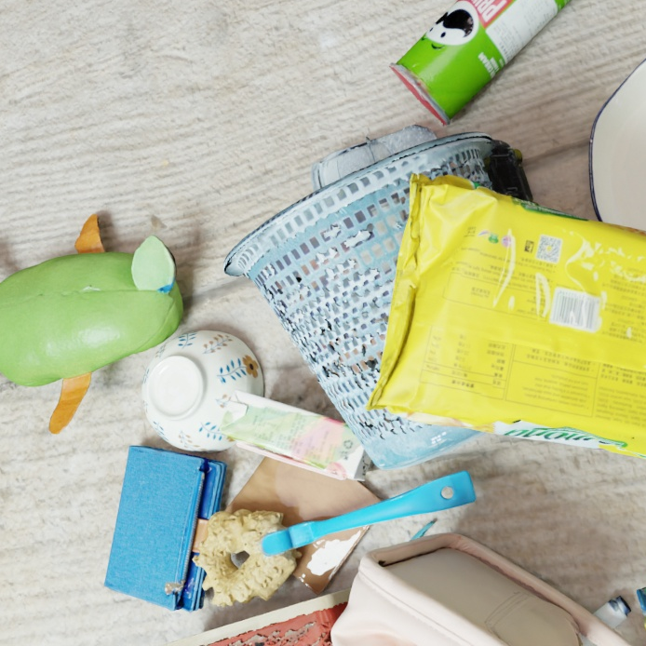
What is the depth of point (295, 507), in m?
0.733
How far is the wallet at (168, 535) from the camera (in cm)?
76.8
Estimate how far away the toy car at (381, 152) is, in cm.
75.7
